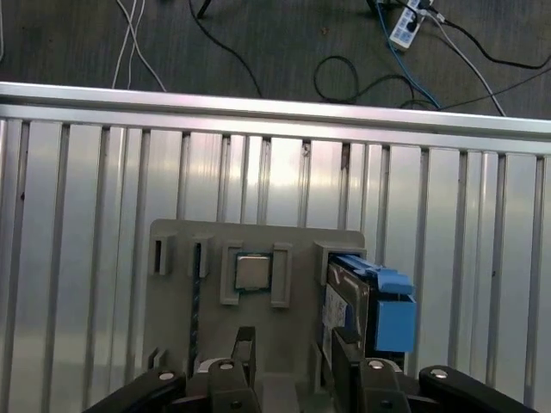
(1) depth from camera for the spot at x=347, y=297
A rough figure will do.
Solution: 0.23 m
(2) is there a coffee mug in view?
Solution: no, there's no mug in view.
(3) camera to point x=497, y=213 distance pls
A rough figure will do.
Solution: 0.35 m
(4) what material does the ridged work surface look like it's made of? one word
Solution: metal
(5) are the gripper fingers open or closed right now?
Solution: they're open
